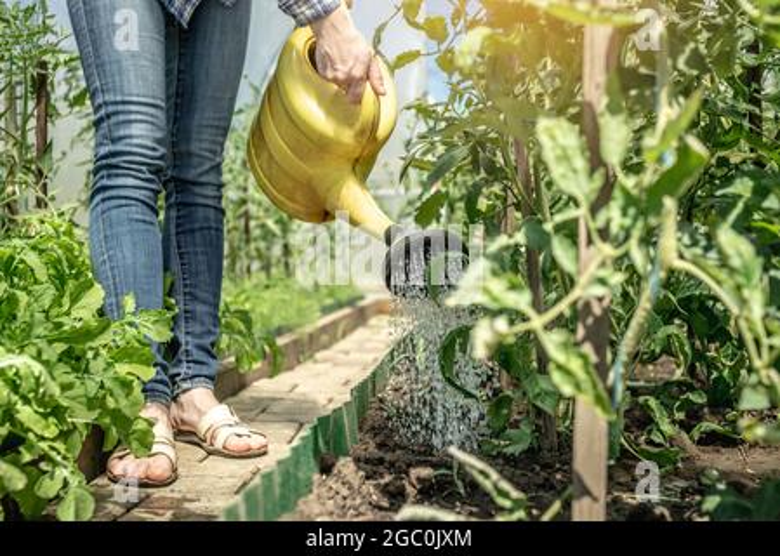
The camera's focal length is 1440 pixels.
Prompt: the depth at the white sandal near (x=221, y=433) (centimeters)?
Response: 317.4 centimeters

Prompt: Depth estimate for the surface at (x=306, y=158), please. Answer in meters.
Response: 3.156 meters

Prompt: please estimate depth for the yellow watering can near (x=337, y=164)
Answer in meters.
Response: 3.147 meters

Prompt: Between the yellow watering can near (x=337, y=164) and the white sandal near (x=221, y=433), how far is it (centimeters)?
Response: 64.4 centimeters

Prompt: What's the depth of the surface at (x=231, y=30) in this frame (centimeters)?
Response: 324.3 centimeters

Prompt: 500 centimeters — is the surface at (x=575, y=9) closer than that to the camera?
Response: Yes

